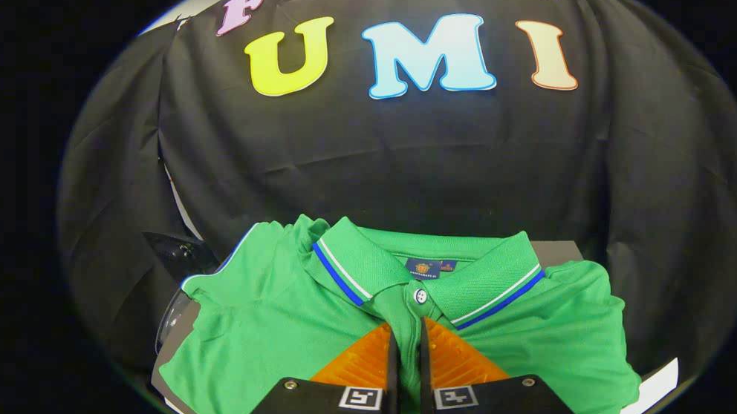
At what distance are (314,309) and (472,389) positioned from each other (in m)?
0.131

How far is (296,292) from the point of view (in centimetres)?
18.0

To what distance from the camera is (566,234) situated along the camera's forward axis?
663mm

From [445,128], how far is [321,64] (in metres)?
0.443

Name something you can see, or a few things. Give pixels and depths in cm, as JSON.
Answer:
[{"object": "black cloth wall", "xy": [408, 162], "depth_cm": 68.8}, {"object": "green shirt", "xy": [267, 333], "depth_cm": 14.6}]

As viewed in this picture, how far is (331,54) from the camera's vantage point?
0.596 m

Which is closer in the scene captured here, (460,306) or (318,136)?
(460,306)

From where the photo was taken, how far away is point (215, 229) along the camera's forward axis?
0.877 meters

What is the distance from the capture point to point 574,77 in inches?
16.00

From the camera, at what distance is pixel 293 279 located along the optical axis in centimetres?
19.3

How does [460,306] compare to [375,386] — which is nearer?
[375,386]

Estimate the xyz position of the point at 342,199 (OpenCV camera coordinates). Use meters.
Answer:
(-0.084, -0.030, 0.790)

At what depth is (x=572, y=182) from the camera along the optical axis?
1.884 feet

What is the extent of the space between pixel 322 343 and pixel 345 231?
0.317ft

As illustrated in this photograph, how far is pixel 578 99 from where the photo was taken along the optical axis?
0.438 m

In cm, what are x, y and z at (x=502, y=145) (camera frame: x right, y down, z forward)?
(36.5, -20.7, 58.8)

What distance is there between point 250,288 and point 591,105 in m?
0.905
